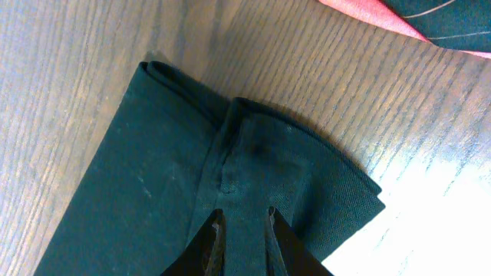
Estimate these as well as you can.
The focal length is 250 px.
up or down in the cam view to aim at the black fabric @ column 453, row 22
A. down
B. up
-> B
I need to line up with the black fabric @ column 453, row 22. How far sideways?
A. right: 9.2 centimeters
B. left: 9.2 centimeters
-> A
What's the remaining forward stroke to the black fabric @ column 453, row 22?
A. 10.1 centimeters
B. 4.9 centimeters
-> B
